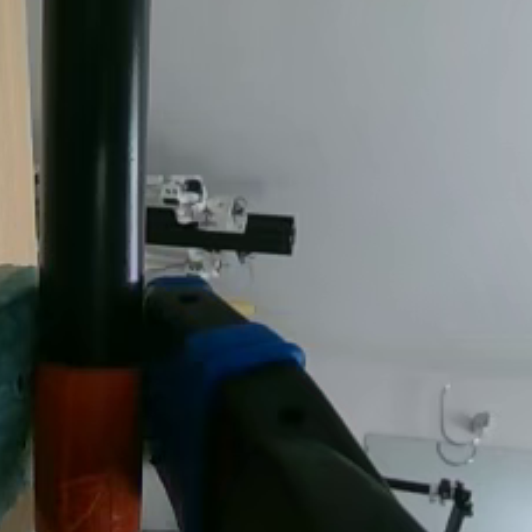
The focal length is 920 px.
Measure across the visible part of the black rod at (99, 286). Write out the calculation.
Actual size ≈ 1.3 cm
Endpoints: (40, 286), (140, 287)
Apparent size = √((140 - 40)² + (287 - 286)²) = 100 px
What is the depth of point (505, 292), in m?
2.09
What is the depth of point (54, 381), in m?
0.11
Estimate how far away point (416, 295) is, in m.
2.18
